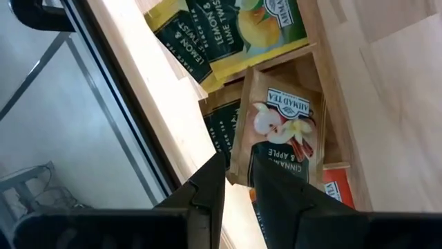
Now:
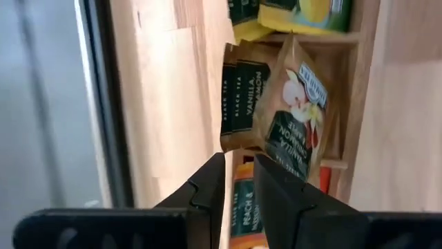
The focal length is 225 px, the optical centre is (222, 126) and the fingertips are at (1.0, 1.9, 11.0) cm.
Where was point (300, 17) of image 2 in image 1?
[252, 50]
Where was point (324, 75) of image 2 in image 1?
[303, 85]
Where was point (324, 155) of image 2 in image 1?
[325, 158]
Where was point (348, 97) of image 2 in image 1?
[328, 97]
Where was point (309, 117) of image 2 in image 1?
[292, 134]
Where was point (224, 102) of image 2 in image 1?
[217, 145]
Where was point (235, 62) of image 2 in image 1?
[212, 111]
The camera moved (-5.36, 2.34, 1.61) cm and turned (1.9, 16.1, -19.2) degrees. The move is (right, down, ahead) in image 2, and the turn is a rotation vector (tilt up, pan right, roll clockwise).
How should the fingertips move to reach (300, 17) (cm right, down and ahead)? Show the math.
Match in image 1: (252, 50)
Lens distortion: small
With the camera's turn undone = (252, 50) rotated by (-1.9, -16.1, 19.2) degrees = (211, 62)
Disparity in x = 211 - 300 = -89 px
Pixels from centre = 211 - 222 = -11 px
Depth = (focal length · move right - pixels from centre · move ahead) / disparity = (225 · (-5.36) - (-11) · 1.61) / (-89) = (-1206 - (-17.71)) / (-89) = -1188.29 / (-89) = 13.4 cm
Right of the camera = (x - centre x) · depth / focal length = (300 - 222) · 13.4 / 225 = 4.6 cm
Down from the camera = (y - centre y) · depth / focal length = (17 - 126) · 13.4 / 225 = -6.5 cm
Offset = (right, down, depth) - fingertips = (4.6, -6.5, 13.4) - (1.0, 1.9, 11.0) = (3.6, -8.4, 2.4) cm
Would closing now pinch that exact spot? no
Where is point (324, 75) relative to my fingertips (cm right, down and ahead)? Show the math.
Match in image 1: (303, 85)
Lens distortion: small
With the camera's turn undone = (303, 85) rotated by (-1.9, -16.1, 19.2) degrees = (244, 112)
Disparity in x = 244 - 324 = -80 px
Pixels from centre = 244 - 222 = 22 px
Depth = (focal length · move right - pixels from centre · move ahead) / disparity = (225 · (-5.36) - 22 · 1.61) / (-80) = (-1206 - 35.42) / (-80) = -1241.42 / (-80) = 15.5 cm
Right of the camera = (x - centre x) · depth / focal length = (324 - 222) · 15.5 / 225 = 7.0 cm
Down from the camera = (y - centre y) · depth / focal length = (75 - 126) · 15.5 / 225 = -3.5 cm
Offset = (right, down, depth) - fingertips = (7.0, -3.5, 15.5) - (1.0, 1.9, 11.0) = (6.0, -5.4, 4.5) cm
Would closing now pinch that exact spot? no
